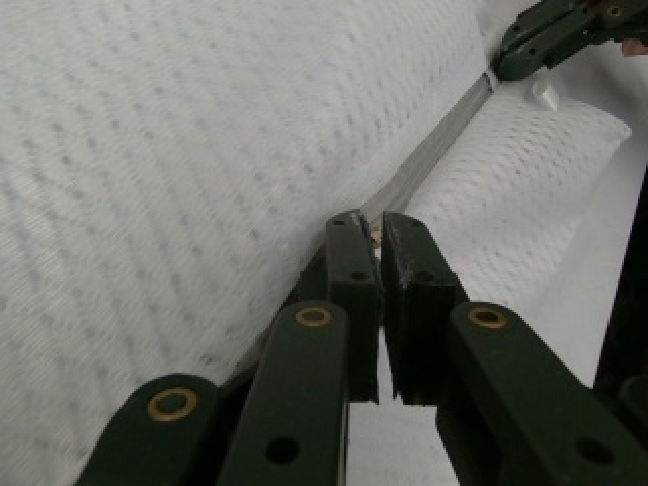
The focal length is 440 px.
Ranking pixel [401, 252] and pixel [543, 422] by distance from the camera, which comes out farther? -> pixel [401, 252]
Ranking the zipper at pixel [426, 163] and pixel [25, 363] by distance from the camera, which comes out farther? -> the zipper at pixel [426, 163]
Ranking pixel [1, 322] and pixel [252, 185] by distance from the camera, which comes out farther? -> pixel [252, 185]
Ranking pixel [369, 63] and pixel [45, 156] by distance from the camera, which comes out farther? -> pixel [369, 63]
